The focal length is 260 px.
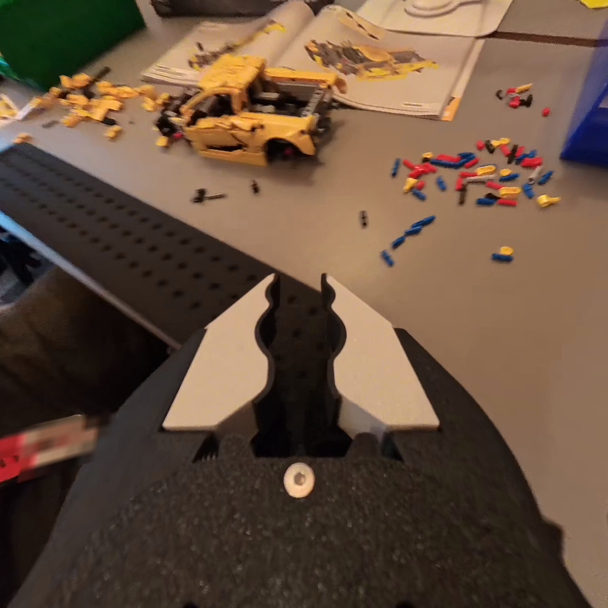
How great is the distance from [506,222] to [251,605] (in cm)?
30.6

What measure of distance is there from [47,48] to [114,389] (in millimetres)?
618

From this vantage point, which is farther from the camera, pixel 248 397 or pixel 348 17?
pixel 348 17

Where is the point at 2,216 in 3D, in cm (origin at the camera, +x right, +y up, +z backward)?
(-40.0, 11.6, -33.8)

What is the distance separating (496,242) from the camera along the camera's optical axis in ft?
0.759

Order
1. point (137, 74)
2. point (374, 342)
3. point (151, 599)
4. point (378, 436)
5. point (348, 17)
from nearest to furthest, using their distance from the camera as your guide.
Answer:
1. point (151, 599)
2. point (378, 436)
3. point (374, 342)
4. point (348, 17)
5. point (137, 74)

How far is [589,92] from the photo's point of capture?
0.246m

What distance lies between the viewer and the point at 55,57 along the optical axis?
47.0 cm

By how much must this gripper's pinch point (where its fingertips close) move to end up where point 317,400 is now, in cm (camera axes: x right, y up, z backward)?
(1.0, -8.1, -2.2)

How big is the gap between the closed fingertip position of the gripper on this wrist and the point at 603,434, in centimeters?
21.7

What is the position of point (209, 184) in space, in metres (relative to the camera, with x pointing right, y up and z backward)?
(-0.118, 0.149, -0.316)

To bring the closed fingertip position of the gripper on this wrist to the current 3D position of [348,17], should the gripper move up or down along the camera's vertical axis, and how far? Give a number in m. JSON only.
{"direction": "up", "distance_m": 0.429}

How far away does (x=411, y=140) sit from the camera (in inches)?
11.84

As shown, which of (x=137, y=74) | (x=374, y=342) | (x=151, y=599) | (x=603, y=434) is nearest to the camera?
(x=151, y=599)

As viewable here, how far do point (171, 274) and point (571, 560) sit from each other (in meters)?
0.332

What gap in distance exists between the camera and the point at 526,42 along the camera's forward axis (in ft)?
1.147

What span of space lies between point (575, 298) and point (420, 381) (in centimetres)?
22.2

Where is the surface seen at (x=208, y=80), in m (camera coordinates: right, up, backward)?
(-0.107, 0.250, -0.286)

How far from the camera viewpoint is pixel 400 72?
14.07 inches

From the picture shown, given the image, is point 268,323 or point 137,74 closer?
point 268,323

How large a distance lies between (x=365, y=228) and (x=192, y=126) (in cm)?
24.7

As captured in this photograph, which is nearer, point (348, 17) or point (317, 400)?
point (317, 400)

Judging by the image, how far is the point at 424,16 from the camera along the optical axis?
0.407 meters

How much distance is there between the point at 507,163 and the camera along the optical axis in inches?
10.52

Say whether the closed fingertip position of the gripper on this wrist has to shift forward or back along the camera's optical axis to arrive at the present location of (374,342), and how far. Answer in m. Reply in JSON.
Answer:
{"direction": "back", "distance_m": 0.064}

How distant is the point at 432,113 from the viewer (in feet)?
1.016

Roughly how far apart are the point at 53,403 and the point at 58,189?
25.4cm
